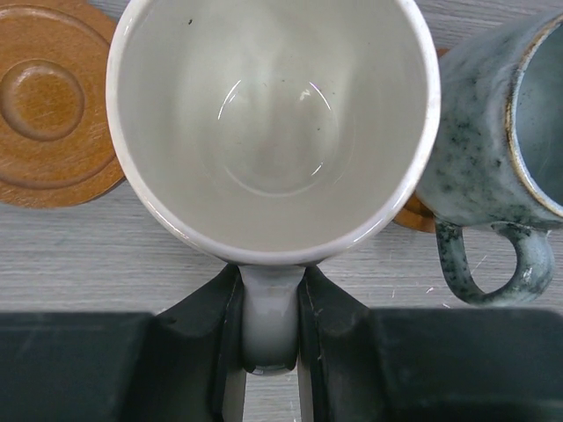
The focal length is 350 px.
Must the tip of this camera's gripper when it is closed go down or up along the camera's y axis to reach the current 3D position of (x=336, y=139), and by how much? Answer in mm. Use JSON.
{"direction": "up", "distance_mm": 49}

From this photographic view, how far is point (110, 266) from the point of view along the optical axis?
194mm

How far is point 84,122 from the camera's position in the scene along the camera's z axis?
0.584 ft

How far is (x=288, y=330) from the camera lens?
0.319 ft

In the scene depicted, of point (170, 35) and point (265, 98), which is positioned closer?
point (170, 35)

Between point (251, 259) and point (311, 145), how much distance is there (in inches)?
2.92

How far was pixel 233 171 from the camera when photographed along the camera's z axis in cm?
14.6

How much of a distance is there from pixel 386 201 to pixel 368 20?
0.057 metres

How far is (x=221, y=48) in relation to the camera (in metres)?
0.123

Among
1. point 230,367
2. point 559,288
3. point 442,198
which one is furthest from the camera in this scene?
point 559,288

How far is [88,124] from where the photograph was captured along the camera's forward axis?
17.8cm

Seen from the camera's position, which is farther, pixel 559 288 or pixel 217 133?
pixel 559 288

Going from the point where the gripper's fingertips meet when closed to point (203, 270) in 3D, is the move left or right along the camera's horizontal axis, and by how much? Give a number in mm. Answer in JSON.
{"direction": "left", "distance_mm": 41}

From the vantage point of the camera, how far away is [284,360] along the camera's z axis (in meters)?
0.098

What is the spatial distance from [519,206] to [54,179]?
8.37 inches

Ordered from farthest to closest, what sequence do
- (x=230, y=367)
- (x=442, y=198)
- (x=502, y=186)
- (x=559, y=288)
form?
(x=559, y=288) → (x=442, y=198) → (x=502, y=186) → (x=230, y=367)

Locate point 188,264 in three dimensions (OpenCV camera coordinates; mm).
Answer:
(-51, 29, 201)

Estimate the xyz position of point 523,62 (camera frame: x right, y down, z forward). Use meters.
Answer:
(0.086, -0.053, 0.118)

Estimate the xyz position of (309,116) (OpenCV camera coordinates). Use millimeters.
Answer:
(14, -42, 146)

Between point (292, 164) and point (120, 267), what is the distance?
11.7cm

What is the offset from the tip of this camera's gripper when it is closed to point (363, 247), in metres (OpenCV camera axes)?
(0.056, 0.002, 0.066)

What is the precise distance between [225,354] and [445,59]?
0.156 metres

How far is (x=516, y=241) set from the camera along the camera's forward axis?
139 mm

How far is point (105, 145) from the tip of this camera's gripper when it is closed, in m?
0.108

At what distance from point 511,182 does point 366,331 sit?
0.381 ft

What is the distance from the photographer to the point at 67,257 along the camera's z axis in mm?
190

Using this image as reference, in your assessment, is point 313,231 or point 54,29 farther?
point 54,29
